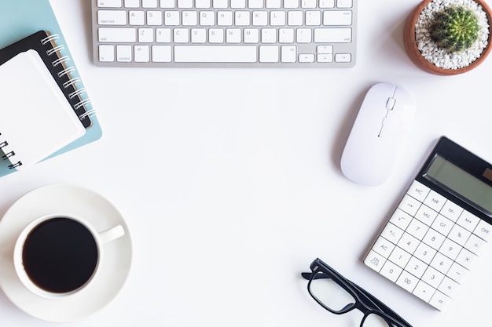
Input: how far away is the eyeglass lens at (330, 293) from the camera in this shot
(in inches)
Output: Roughly 34 inches.
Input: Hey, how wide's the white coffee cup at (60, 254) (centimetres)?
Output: My estimate is 9 centimetres.
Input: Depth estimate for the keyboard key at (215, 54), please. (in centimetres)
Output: Its depth is about 84 centimetres.
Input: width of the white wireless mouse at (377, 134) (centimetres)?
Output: Around 6 centimetres across.
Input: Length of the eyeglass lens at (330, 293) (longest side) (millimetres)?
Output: That's around 50 millimetres.
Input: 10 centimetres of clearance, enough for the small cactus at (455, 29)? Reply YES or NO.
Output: YES.
